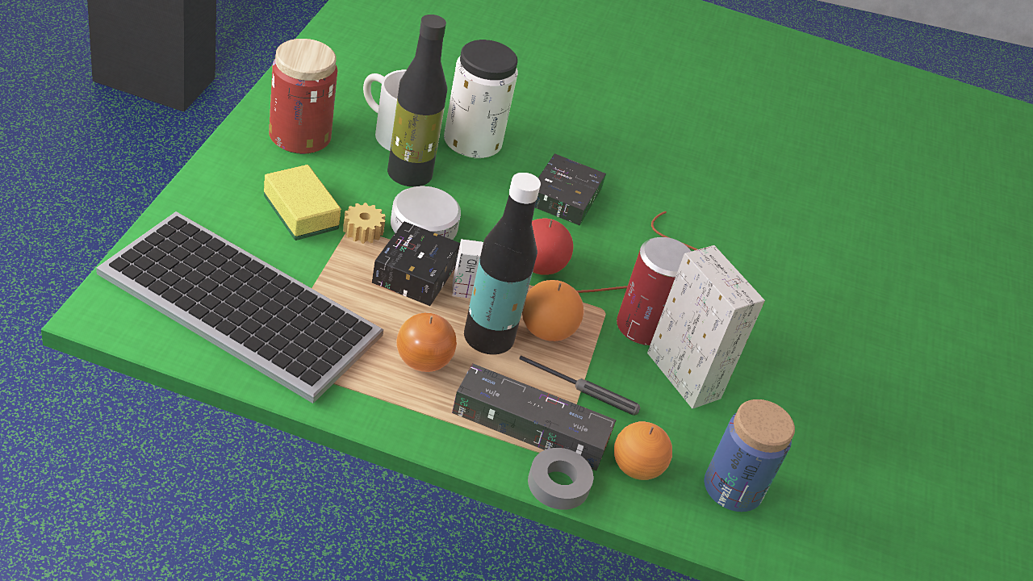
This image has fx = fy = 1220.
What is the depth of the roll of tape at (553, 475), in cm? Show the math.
True size: about 6.5 cm
Endpoints: (530, 468), (590, 488)
Size in the image = sqrt((590 - 530)^2 + (488 - 468)^2) = 63 px
Distance = focal length * true size / size in the image = 1220 * 6.5 / 63 = 125.9 cm
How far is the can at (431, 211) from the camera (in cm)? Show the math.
True size: about 8.3 cm
Endpoints: (392, 207), (460, 215)
Size in the image = sqrt((460 - 392)^2 + (215 - 207)^2) = 68 px
Distance = focal length * true size / size in the image = 1220 * 8.3 / 68 = 148.9 cm
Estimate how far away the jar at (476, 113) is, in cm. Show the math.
True size: about 15.7 cm
Endpoints: (467, 157), (493, 41)
Size in the image = sqrt((493 - 467)^2 + (157 - 41)^2) = 119 px
Distance = focal length * true size / size in the image = 1220 * 15.7 / 119 = 161.0 cm
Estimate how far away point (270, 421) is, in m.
1.30
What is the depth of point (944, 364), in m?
1.53
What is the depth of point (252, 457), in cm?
221.7
